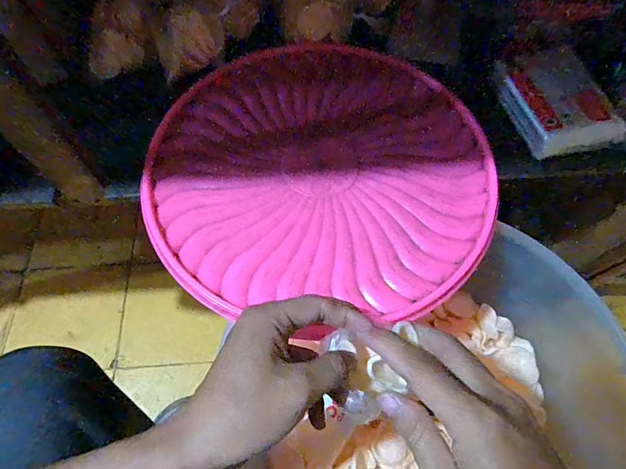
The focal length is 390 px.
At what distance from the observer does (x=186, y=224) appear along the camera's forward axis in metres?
0.352

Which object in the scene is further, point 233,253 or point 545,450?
point 233,253

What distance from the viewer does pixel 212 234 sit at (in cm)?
35.0

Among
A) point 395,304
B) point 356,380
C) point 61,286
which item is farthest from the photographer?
point 61,286

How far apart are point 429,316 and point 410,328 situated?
0.802 feet

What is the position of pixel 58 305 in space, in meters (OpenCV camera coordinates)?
(-0.480, 0.134, 0.724)

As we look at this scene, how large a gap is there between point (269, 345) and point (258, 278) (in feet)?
0.357

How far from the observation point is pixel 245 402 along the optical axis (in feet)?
0.682

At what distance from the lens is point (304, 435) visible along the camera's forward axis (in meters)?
0.390

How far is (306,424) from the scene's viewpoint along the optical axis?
39.5cm

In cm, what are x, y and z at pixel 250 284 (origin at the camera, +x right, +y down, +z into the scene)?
(-5.3, 4.3, 32.5)

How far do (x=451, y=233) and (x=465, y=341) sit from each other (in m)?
0.169

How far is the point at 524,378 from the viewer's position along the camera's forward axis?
1.332 ft

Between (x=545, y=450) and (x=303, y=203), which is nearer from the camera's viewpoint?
(x=545, y=450)

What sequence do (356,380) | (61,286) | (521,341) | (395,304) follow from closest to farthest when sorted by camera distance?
(356,380)
(395,304)
(521,341)
(61,286)

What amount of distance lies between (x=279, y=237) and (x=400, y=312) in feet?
0.406

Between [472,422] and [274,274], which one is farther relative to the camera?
[274,274]

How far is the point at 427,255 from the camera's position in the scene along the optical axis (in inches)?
13.36

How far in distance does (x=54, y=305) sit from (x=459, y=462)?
772 millimetres

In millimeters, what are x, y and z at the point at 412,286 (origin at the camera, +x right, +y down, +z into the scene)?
(83, 43, 324)

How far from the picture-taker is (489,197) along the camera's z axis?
14.20 inches

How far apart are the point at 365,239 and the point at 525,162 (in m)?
0.204

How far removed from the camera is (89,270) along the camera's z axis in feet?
2.418
